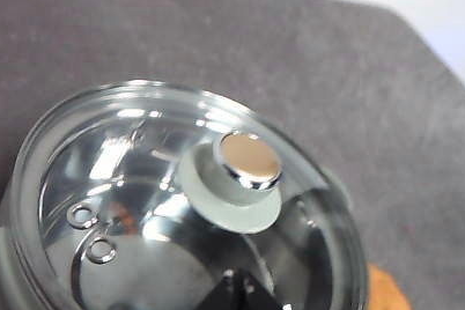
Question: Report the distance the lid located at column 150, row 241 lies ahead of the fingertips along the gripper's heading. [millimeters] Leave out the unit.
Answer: 293

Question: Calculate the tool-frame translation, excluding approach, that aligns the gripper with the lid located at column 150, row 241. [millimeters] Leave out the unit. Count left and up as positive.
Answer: [76, -134]

